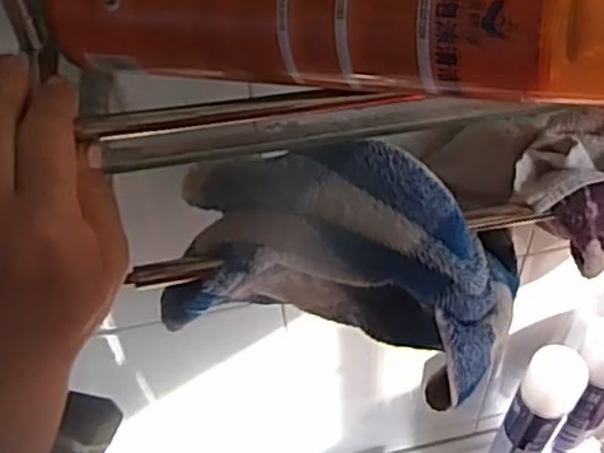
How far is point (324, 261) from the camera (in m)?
0.421
